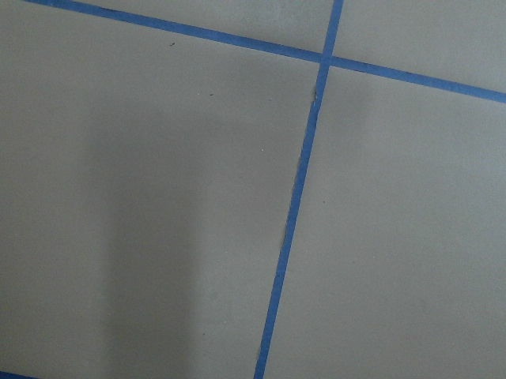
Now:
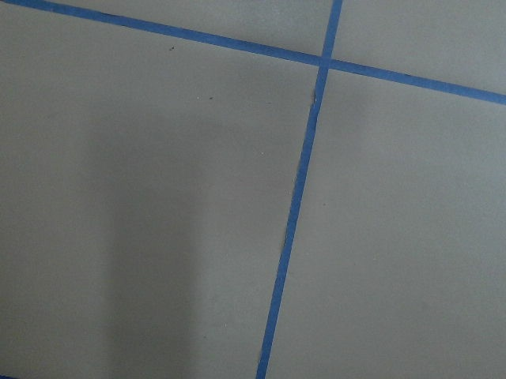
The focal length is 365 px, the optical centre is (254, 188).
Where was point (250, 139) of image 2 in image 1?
[250, 136]
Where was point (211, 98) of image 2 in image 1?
[211, 94]
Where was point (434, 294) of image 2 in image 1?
[433, 293]
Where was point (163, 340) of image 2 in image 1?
[162, 337]
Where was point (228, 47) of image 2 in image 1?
[228, 43]
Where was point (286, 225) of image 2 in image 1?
[286, 222]
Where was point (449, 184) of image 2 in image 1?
[449, 182]
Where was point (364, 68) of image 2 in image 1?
[365, 65]
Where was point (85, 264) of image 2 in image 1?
[84, 261]
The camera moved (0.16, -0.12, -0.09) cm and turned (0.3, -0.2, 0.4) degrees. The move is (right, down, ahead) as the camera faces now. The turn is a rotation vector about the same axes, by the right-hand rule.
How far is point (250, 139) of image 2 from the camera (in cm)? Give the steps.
Match in image 1: (250, 136)
Lens distortion: small
Corrected for the turn = (250, 136) rotated by (-0.3, 0.2, -0.4) degrees = (251, 138)
Disparity in x = 251 - 250 = 1 px, too small to triangulate
Estimated depth ≈ 38.4 cm
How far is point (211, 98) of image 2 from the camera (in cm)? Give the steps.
Match in image 1: (211, 94)
Lens distortion: small
Corrected for the turn = (211, 94) rotated by (-0.3, 0.2, -0.4) degrees = (212, 96)
Disparity in y = 96 - 98 = -2 px, too small to triangulate
Estimated depth ≈ 38.1 cm
